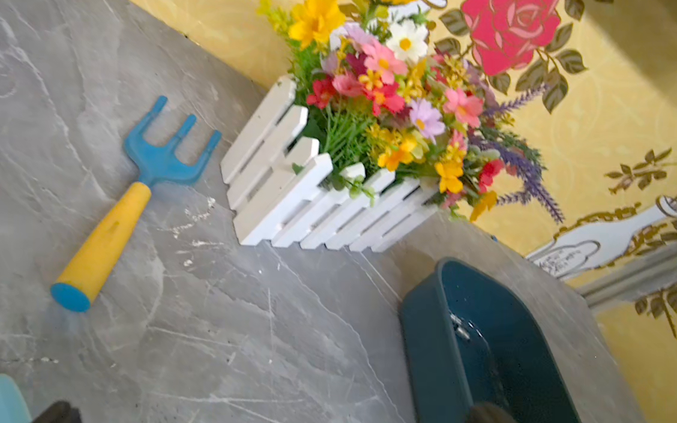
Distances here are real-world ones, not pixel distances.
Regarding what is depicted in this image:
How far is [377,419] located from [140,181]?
0.881ft

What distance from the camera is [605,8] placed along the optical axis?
0.53 m

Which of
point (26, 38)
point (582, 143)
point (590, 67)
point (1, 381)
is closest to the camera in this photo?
point (1, 381)

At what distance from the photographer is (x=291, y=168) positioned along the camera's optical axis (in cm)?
30.7

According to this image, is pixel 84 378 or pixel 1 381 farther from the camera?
pixel 84 378

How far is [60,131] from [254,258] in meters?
0.19

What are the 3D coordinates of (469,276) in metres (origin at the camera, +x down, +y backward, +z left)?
(0.064, -0.468, -0.134)

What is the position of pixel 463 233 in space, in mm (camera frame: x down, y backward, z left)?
(30, -676, -186)

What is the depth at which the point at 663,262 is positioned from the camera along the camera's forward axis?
2.729ft

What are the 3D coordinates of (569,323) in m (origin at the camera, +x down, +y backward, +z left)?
(0.169, -0.743, -0.365)

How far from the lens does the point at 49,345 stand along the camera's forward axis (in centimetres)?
20.9

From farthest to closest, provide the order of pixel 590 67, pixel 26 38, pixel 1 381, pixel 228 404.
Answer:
pixel 590 67 > pixel 26 38 > pixel 228 404 > pixel 1 381

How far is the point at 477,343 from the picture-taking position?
0.51 metres

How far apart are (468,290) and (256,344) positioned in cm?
27.1

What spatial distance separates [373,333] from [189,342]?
193mm

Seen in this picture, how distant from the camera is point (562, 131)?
64.7 centimetres

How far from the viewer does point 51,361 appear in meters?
0.21

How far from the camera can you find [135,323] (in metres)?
0.25

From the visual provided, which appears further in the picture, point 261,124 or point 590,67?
point 590,67

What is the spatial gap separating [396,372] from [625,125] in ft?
1.63

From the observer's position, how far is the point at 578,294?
85.2cm

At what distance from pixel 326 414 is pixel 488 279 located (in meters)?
0.24

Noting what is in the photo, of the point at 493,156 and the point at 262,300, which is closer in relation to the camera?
the point at 262,300
